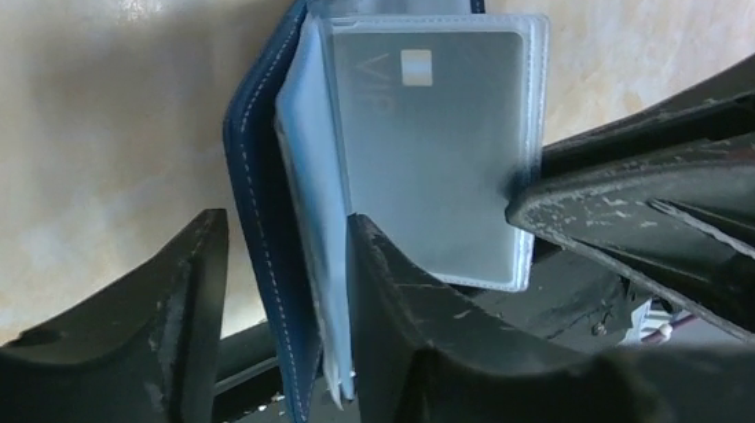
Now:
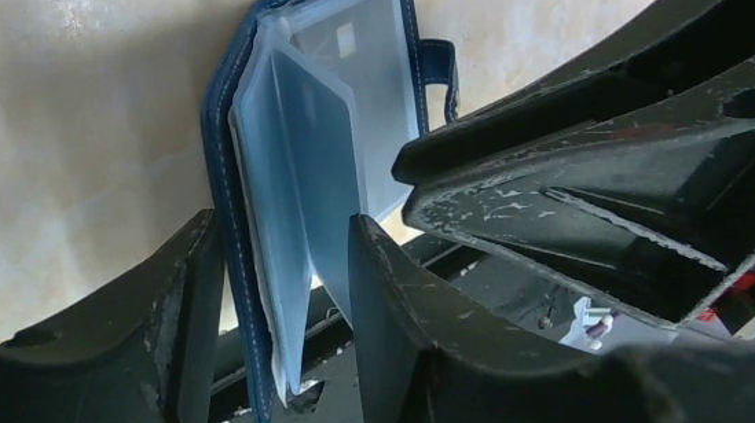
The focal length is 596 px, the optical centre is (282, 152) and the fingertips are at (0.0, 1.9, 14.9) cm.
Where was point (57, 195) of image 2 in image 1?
[110, 177]
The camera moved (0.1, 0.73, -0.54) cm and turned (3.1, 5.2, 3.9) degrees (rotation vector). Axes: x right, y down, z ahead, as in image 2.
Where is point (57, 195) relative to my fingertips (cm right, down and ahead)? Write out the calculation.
Same point in image 1: (110, 177)
Lens distortion: small
With the camera's turn undone = (110, 177) rotated by (-3.1, -5.2, -3.9) degrees = (52, 225)
Shift in y = 225 - 195 = 30 px
Pixels from centre = 225 - 152 = 73 px
Depth = (focal length · move down - pixels from centre · move ahead) / shift = (596 · 0.73 - 73 · (-0.54)) / 30 = (435.08 - (-39.42)) / 30 = 474.5 / 30 = 15.8 cm
Right of the camera = (x - centre x) · depth / focal length = (57 - 282) · 15.8 / 596 = -6.0 cm
Down from the camera = (y - centre y) · depth / focal length = (195 - 152) · 15.8 / 596 = 1.1 cm
From the fingertips = (right, down, depth) - fingertips = (-6.0, 1.1, 15.8) - (0.0, 1.9, 14.9) = (-6.0, -0.8, 0.9) cm
Between the fingers? no
